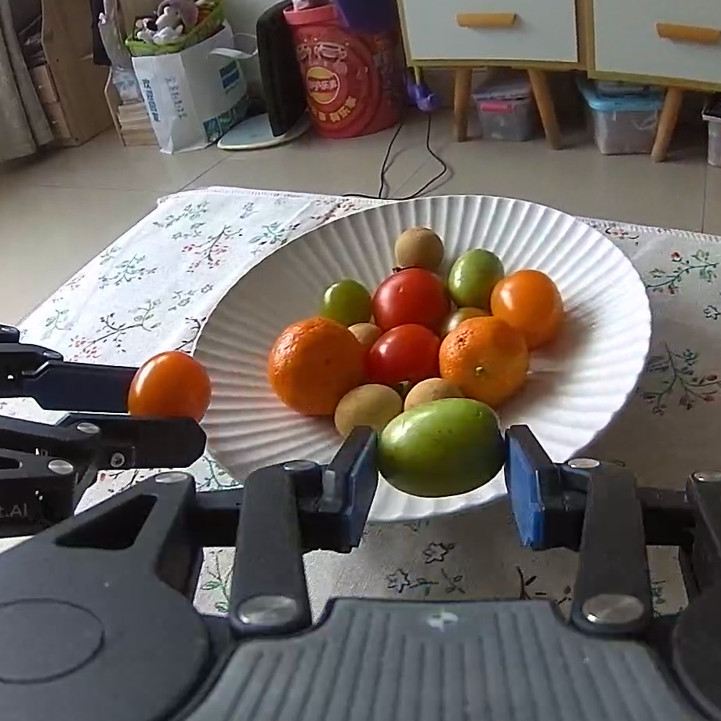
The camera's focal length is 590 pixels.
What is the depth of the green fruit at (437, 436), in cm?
14.2
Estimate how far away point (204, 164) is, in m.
1.43
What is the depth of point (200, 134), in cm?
150.6
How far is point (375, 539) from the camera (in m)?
0.21
